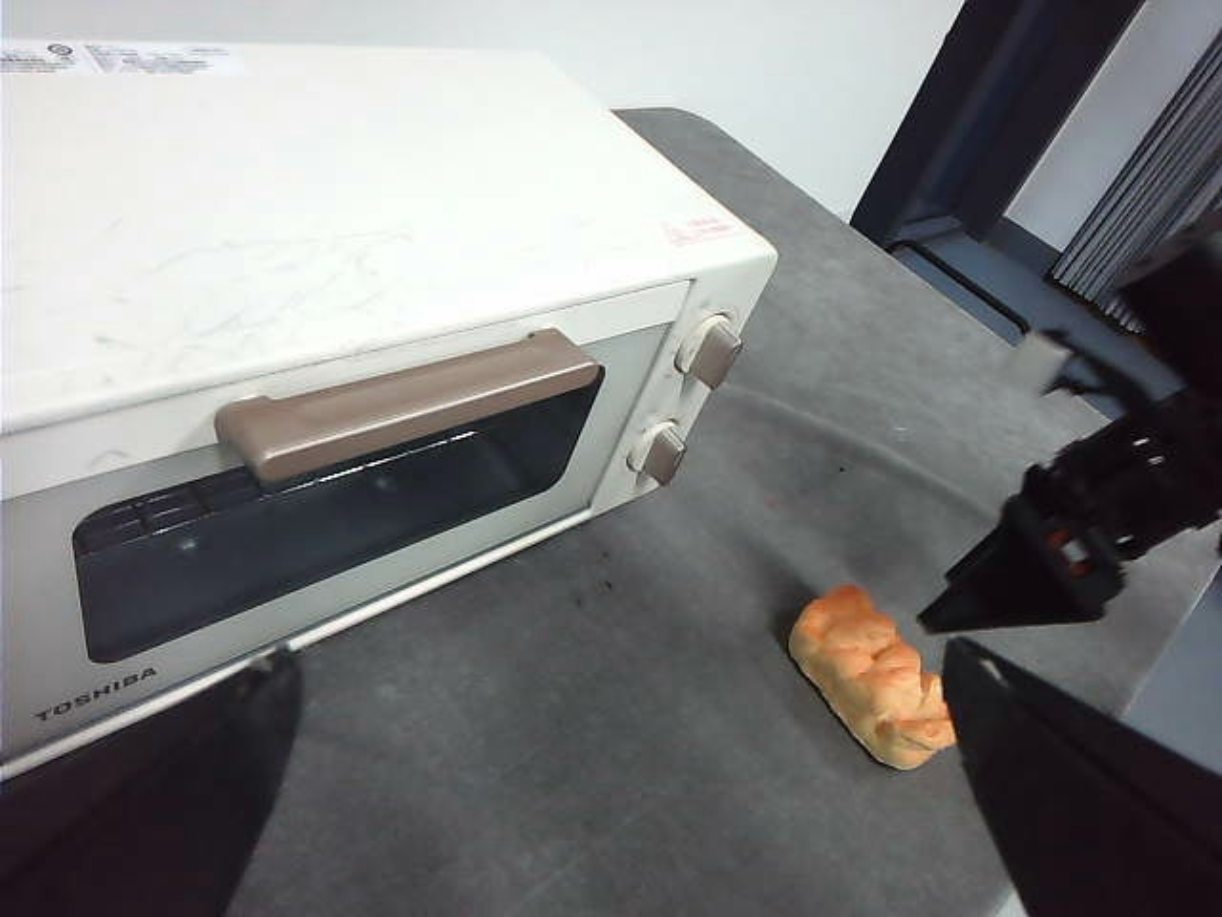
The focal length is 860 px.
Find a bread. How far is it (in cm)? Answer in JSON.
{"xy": [846, 644], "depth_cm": 48.8}
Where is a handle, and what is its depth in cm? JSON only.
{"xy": [287, 438], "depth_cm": 25.6}
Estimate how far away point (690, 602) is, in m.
0.524
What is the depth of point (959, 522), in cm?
67.4
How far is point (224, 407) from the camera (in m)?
0.259
